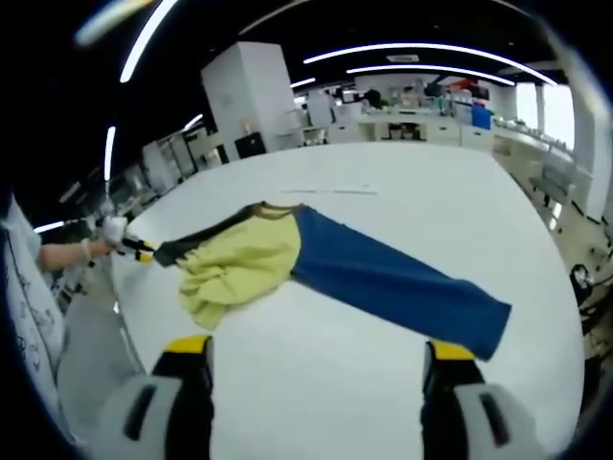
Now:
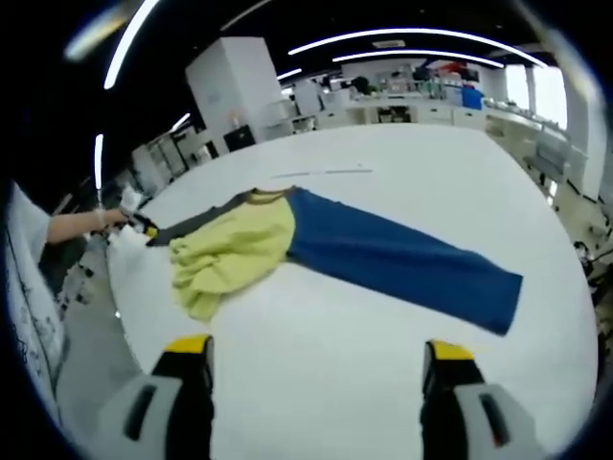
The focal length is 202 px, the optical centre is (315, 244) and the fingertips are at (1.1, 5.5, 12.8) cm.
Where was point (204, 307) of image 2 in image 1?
[209, 316]
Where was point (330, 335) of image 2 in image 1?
[328, 352]
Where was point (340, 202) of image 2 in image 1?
[345, 225]
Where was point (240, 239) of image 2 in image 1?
[248, 254]
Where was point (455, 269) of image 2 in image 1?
[448, 297]
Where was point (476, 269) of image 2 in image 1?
[468, 298]
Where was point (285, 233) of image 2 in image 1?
[291, 252]
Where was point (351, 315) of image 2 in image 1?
[348, 335]
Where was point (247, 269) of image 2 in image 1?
[253, 284]
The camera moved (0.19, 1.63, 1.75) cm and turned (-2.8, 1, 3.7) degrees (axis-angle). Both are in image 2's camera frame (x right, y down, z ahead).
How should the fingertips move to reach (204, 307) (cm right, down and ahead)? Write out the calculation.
Match in image 1: (209, 316)
Lens distortion: too large to triangulate
Depth by eye ≈ 25.3 cm
Right of the camera ≈ -16.2 cm
Down from the camera ≈ 9.2 cm
From the fingertips = (right, down, depth) − fingertips = (-16.2, 9.2, 25.3) − (1.1, 5.5, 12.8) = (-17.3, 3.7, 12.5) cm
Between the fingers? no
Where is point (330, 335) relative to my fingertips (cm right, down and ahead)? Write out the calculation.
Match in image 1: (328, 352)
Lens distortion: small
Without the rotation = (328, 352) rotated by (2.8, -1, -3.7) degrees = (331, 339)
Disparity in y = 339 − 335 = 4 px, too small to triangulate
Depth by eye ≈ 18.2 cm
Right of the camera ≈ 1.5 cm
Down from the camera ≈ 8.9 cm
From the fingertips = (right, down, depth) − fingertips = (1.5, 8.9, 18.2) − (1.1, 5.5, 12.8) = (0.4, 3.4, 5.4) cm
Between the fingers? no
